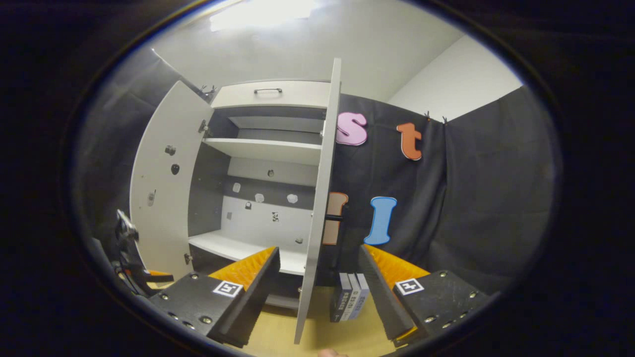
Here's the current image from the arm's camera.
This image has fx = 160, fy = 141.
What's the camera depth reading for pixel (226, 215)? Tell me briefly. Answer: 70.7 centimetres from the camera.
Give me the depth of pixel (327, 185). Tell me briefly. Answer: Around 20.6 centimetres.
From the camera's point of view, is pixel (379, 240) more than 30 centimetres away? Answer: Yes.
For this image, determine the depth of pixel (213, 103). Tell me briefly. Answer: Estimated at 46.6 centimetres.
